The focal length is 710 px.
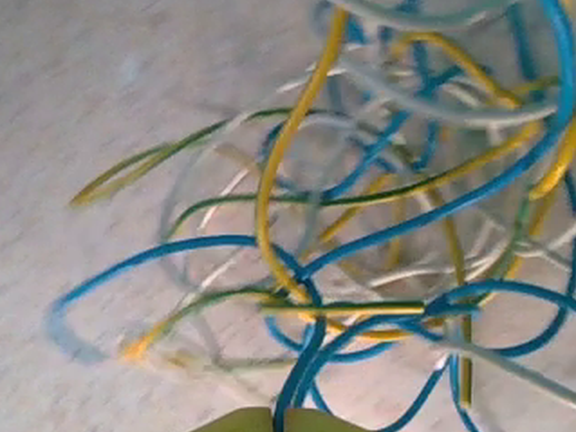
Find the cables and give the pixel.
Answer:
(414, 196)

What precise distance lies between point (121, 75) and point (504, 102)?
0.122 meters

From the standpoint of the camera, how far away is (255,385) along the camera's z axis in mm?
189

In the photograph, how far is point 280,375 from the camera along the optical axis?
0.183m

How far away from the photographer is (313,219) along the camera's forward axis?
0.168 metres

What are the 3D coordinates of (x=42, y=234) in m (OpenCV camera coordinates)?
(-0.085, 0.006, 0.243)

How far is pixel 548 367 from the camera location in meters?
0.143

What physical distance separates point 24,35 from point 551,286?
0.195m

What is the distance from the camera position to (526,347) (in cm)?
14.4

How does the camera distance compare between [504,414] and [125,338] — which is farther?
[125,338]

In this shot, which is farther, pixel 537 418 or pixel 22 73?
pixel 22 73

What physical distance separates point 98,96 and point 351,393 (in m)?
0.121

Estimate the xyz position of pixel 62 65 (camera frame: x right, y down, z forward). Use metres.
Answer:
(-0.076, -0.050, 0.233)

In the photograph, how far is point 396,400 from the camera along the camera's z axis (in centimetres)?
16.4

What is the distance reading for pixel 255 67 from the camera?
18.4cm

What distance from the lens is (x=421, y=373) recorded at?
0.160m

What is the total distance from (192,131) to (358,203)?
0.061 m

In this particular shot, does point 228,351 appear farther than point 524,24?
Yes
